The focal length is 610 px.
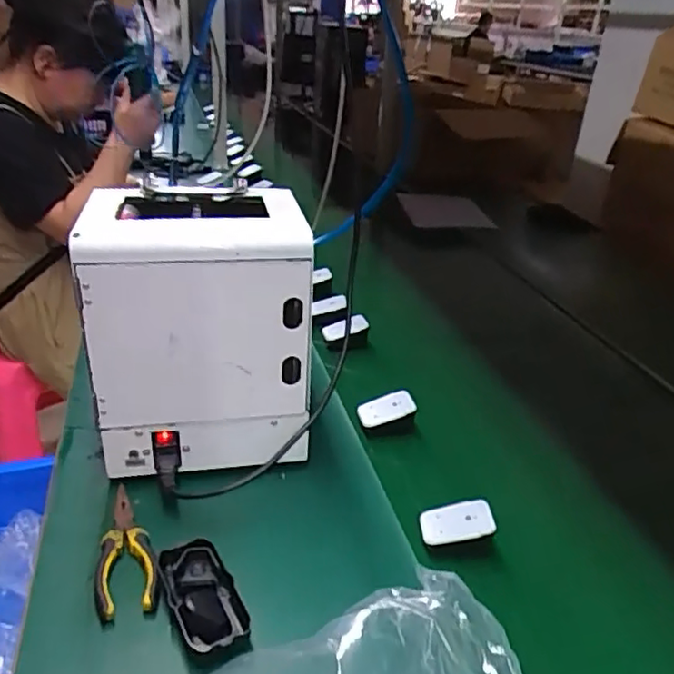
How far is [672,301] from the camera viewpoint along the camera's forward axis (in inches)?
57.19

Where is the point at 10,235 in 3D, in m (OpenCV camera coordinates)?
(-0.644, -0.200, 1.208)

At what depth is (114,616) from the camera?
515 mm

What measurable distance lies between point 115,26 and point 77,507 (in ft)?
2.865

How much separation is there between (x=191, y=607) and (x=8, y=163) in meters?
0.982

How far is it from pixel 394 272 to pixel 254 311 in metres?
1.037

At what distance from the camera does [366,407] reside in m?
0.765

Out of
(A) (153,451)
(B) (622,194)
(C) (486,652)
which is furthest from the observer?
(B) (622,194)

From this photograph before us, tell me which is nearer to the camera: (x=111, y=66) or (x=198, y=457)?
(x=198, y=457)

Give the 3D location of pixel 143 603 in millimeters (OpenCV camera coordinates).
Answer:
(-162, 223, 513)

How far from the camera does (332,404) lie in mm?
737

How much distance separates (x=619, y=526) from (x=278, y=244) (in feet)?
3.439

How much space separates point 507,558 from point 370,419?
0.736m

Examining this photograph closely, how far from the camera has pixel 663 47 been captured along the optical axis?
1765 mm

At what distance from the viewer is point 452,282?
1577 mm

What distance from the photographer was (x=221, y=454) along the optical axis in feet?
2.145

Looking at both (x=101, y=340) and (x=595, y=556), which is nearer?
(x=101, y=340)

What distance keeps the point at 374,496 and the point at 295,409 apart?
13.7 cm

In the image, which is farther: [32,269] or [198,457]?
[32,269]

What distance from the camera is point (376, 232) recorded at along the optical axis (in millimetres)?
1529

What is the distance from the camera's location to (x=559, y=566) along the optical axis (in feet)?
4.215

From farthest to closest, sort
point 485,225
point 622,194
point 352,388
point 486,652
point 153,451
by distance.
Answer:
point 622,194 > point 485,225 > point 352,388 > point 153,451 > point 486,652

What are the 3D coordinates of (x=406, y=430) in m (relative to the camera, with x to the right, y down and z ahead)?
(0.087, 0.117, 0.768)
